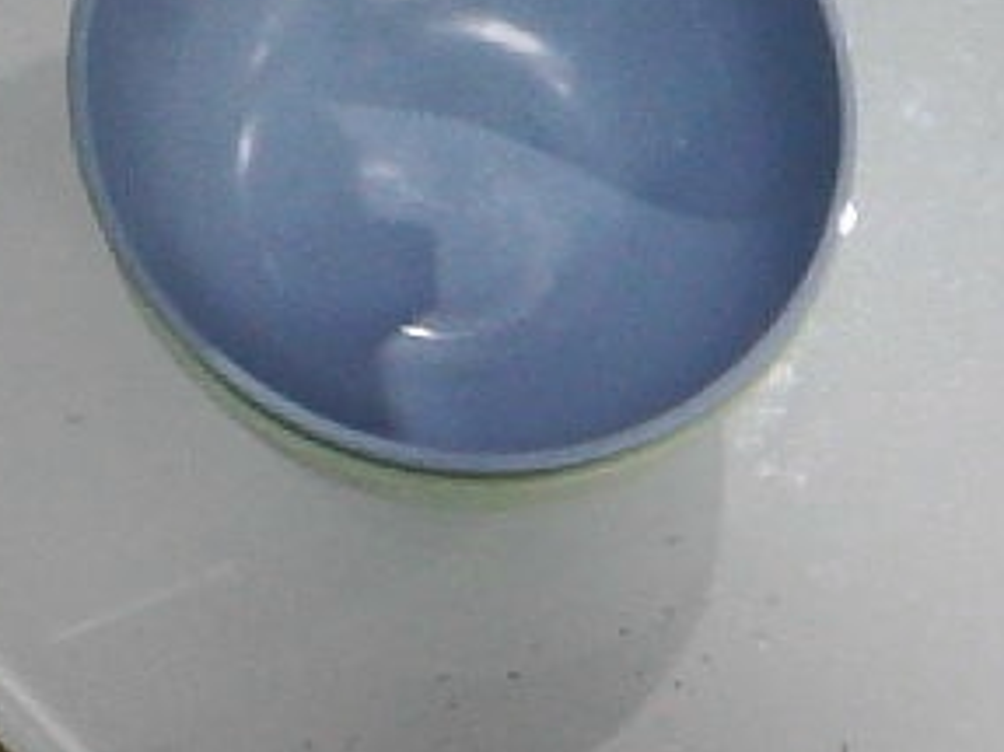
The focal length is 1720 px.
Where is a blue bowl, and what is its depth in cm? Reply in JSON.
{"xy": [467, 173], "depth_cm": 35.2}
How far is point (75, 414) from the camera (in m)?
0.35
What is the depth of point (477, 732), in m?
0.33
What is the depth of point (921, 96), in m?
0.39
